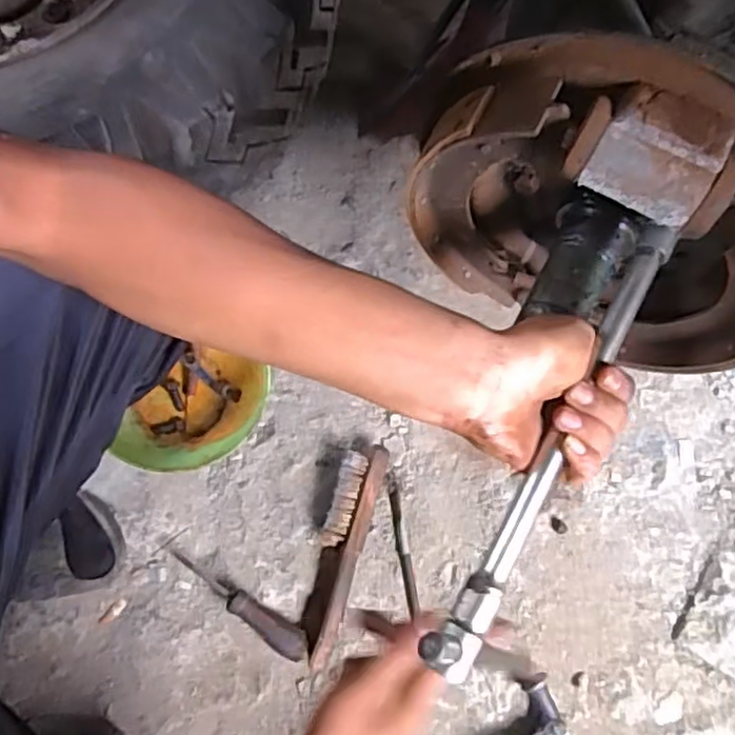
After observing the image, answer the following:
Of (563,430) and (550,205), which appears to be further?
(550,205)

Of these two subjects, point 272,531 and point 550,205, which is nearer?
point 550,205

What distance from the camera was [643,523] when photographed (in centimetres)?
80.1

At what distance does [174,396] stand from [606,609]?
0.54 meters

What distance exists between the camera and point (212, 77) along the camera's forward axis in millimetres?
656

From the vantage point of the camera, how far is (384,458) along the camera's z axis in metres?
0.77

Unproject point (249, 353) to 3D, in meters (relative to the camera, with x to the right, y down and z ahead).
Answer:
(-0.064, -0.008, 0.374)

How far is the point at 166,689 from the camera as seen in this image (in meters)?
0.71

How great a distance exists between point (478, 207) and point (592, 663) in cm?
53.5

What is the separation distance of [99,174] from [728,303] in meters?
0.38

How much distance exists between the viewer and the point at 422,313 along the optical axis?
0.36 meters

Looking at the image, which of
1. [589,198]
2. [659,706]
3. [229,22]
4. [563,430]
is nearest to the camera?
[563,430]

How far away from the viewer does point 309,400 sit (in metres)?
0.81

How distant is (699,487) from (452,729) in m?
0.39

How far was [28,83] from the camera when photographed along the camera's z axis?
632mm

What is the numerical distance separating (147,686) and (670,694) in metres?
0.56

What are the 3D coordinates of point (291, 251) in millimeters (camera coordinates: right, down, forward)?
(-41, -62, 370)

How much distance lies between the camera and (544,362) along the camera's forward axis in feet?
1.17

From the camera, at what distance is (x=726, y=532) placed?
79.3 cm

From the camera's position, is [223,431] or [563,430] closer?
[563,430]

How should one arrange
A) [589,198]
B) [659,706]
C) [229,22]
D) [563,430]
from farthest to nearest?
[659,706] → [229,22] → [589,198] → [563,430]

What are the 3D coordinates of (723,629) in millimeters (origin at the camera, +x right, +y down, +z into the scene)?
(393, 288, 760)

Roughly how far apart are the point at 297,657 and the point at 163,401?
12.23 inches
